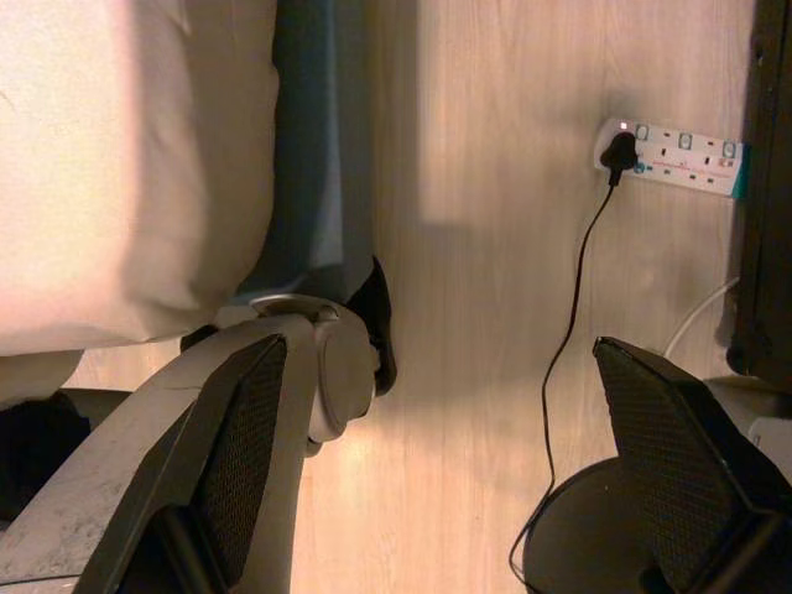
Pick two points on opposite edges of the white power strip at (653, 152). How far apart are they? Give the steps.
Physical span ≈ 16.0 cm
Endpoints: (596, 140), (743, 171)
Apparent span = √((743 - 596)² + (171 - 140)²) = 150 px
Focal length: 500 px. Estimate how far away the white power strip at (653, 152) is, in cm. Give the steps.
Depth = focal length · physical span / apparent span = 500 · 16.0 / 150 = 53.3 cm
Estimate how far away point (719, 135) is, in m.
0.55
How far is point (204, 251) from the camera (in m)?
0.22
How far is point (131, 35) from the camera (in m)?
0.18
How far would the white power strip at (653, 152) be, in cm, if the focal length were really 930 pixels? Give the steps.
Depth = focal length · physical span / apparent span = 930 · 16.0 / 150 = 99.2 cm
